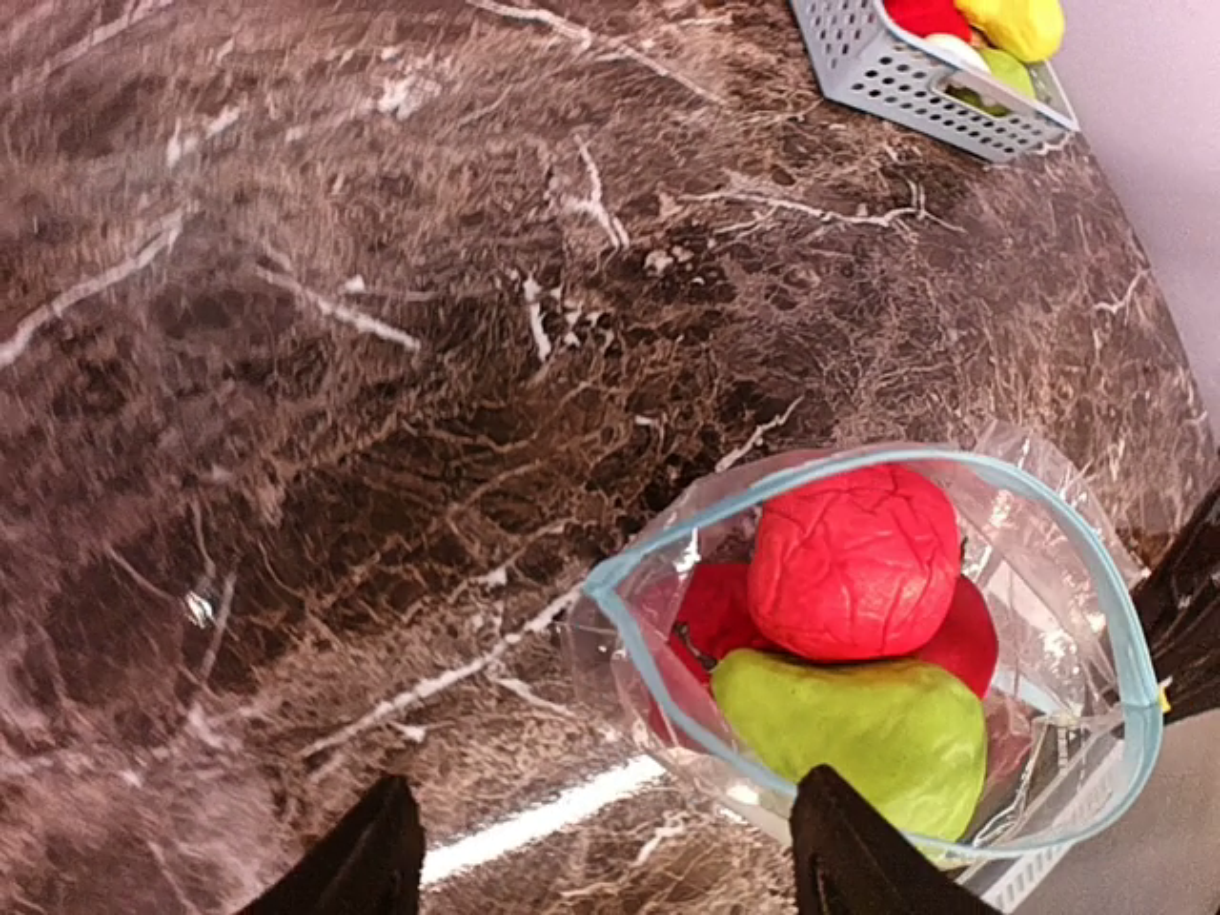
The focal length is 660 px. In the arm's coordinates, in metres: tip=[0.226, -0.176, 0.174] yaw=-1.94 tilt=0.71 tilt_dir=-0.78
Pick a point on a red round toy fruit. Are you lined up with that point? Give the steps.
Red round toy fruit: pixel (858, 553)
Going straight down, the gripper lands at: (474, 686)
Offset right in the image ≈ 0.090 m
Offset up in the image ≈ 0.044 m
Image right, in the arm's axes = (cos(yaw), sin(yaw)) = (cos(-1.94), sin(-1.94)) = (-0.361, -0.933)
Image up, in the arm's axes = (-sin(yaw), cos(yaw)) = (0.933, -0.361)
Move = offset right × image right + offset up × image up = 0.090 × (-0.361, -0.933) + 0.044 × (0.933, -0.361) = (0.009, -0.100) m
New position = tip + move = (0.226, -0.176) + (0.009, -0.100) = (0.235, -0.276) m
Distance to move = √(0.009² + (-0.100)²) = 0.100 m
Lined up (within 0.02 m)? 0.100 ≥ 0.02, so no
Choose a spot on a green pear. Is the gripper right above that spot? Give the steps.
Green pear: pixel (900, 725)
Going straight down, the gripper lands at: (474, 686)
Offset right in the image ≈ 0.094 m
Offset up in the image ≈ -0.004 m
Image right, in the arm's axes = (cos(yaw), sin(yaw)) = (cos(-1.94), sin(-1.94)) = (-0.361, -0.933)
Image up, in the arm's axes = (-sin(yaw), cos(yaw)) = (0.933, -0.361)
Move = offset right × image right + offset up × image up = 0.094 × (-0.361, -0.933) + (-0.004) × (0.933, -0.361) = (-0.038, -0.086) m
New position = tip + move = (0.226, -0.176) + (-0.038, -0.086) = (0.188, -0.262) m
Distance to move = √((-0.038)² + (-0.086)²) = 0.094 m
Lined up (within 0.02 m)? 0.094 ≥ 0.02, so no
